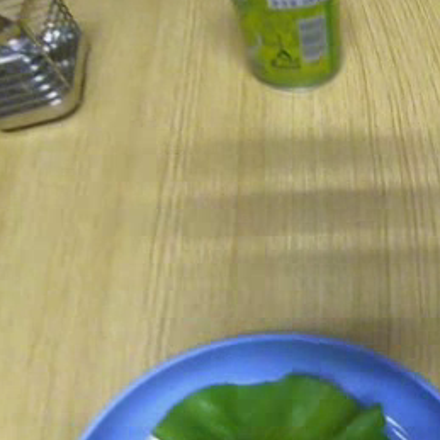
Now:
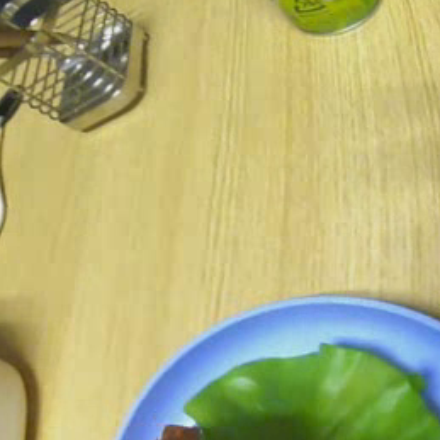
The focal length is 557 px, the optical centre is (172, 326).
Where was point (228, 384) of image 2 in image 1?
[196, 406]
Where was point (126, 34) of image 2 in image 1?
[73, 41]
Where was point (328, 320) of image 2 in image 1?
[292, 353]
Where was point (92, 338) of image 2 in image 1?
[8, 349]
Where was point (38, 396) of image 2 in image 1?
out of view
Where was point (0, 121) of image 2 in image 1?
out of view
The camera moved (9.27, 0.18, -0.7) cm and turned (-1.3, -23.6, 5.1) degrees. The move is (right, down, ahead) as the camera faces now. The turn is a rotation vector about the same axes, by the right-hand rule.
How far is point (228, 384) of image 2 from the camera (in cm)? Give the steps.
Same point in image 1: (196, 406)
Lens distortion: too large to triangulate
Depth by eye ≈ 24.3 cm
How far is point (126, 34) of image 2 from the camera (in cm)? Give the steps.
Same point in image 1: (73, 41)
Lens distortion: too large to triangulate
Depth by eye ≈ 37.8 cm
